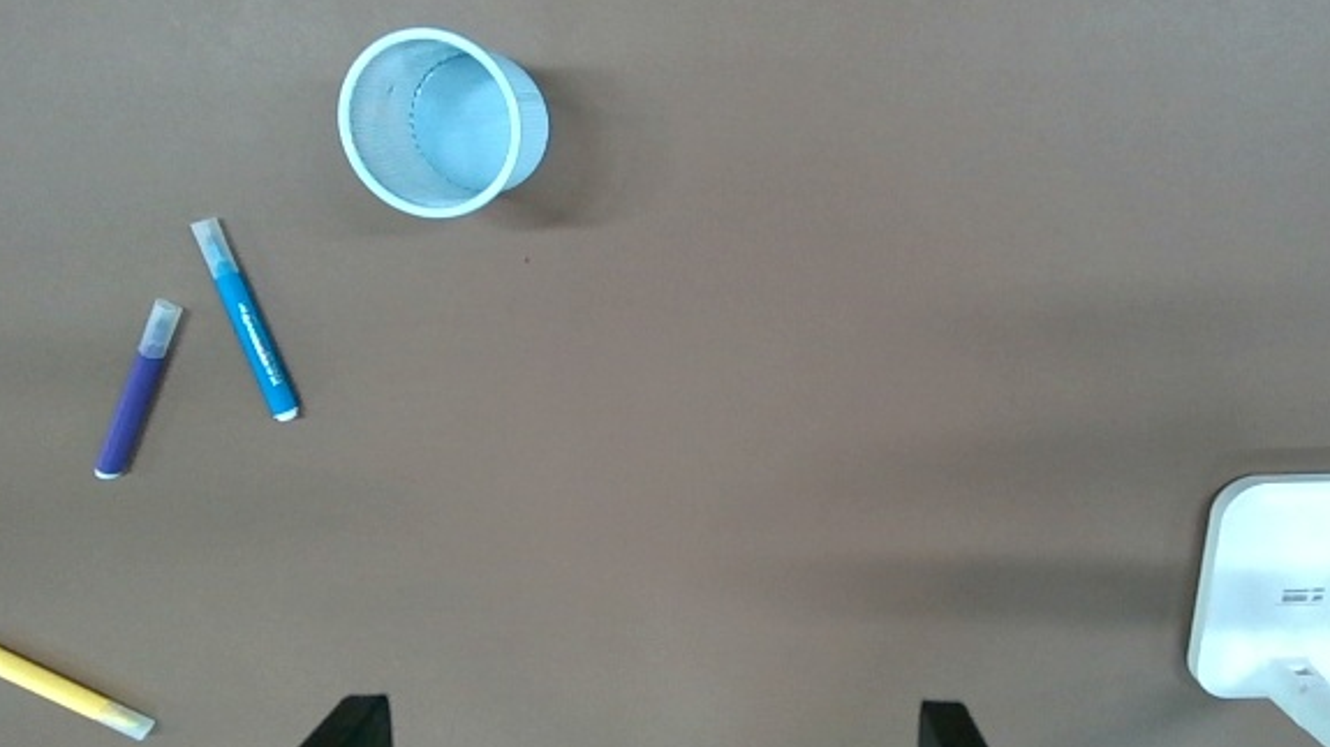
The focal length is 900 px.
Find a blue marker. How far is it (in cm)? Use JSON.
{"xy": [244, 313], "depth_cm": 55.9}
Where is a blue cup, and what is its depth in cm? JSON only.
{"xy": [445, 121], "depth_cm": 52.7}
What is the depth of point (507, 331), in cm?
57.0
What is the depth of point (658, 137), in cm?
53.4
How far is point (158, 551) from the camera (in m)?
0.62
